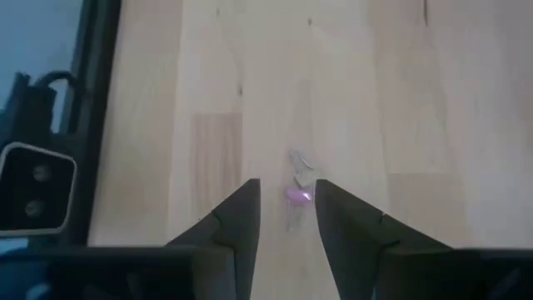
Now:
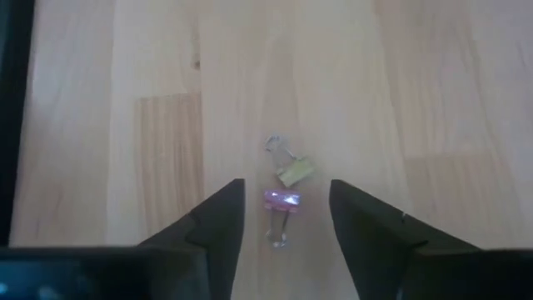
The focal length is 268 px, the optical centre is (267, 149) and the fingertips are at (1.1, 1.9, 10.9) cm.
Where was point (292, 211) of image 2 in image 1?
[304, 206]
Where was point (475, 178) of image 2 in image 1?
[437, 193]
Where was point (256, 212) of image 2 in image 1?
[279, 205]
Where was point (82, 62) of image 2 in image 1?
[153, 84]
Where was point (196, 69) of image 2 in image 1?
[240, 95]
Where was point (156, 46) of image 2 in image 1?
[210, 76]
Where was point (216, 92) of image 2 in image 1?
[254, 114]
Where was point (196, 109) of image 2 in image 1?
[238, 126]
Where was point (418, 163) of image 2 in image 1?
[397, 178]
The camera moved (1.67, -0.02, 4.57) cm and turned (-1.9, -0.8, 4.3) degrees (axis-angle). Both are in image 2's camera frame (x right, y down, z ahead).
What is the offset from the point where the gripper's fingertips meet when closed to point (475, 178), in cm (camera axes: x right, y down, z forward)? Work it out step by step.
Match in image 1: (437, 193)
Lens distortion: small
With the camera's turn undone = (437, 193) rotated by (1.9, 0.8, -4.3) degrees = (444, 171)
Disparity in x = 444 - 475 = -31 px
Pixels from centre = 444 - 267 = 177 px
Depth = (focal length × move right - pixels from centre × move ahead) / disparity = (268 × 1.67 - 177 × 4.57) / (-31) = (447.56 - 808.89) / (-31) = -361.33 / (-31) = 11.7 cm
Right of the camera ≈ 9.3 cm
Down from the camera ≈ 1.3 cm
From the fingertips = (right, down, depth) - fingertips = (9.3, 1.3, 11.7) - (1.1, 1.9, 10.9) = (8.2, -0.6, 0.8) cm
If I closed now, would that point be between the fingertips? no
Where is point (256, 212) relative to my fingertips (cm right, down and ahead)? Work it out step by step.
Match in image 1: (279, 205)
Lens distortion: small
With the camera's turn undone = (279, 205) rotated by (1.9, 0.8, -4.3) degrees = (286, 195)
Disparity in x = 286 - 256 = 30 px
Pixels from centre = 286 - 267 = 19 px
Depth = (focal length × move right - pixels from centre × move ahead) / disparity = (268 × 1.67 - 19 × 4.57) / 30 = (447.56 - 86.83) / 30 = 360.73 / 30 = 12.0 cm
Right of the camera = (x - centre x) × depth / focal length = (256 - 267) × 12.0 / 268 = -0.5 cm
Down from the camera = (y - centre y) × depth / focal length = (212 - 149) × 12.0 / 268 = 2.8 cm
From the fingertips = (right, down, depth) - fingertips = (-0.5, 2.8, 12.0) - (1.1, 1.9, 10.9) = (-1.6, 0.9, 1.1) cm
If I closed now, would that point be between the fingertips? maybe
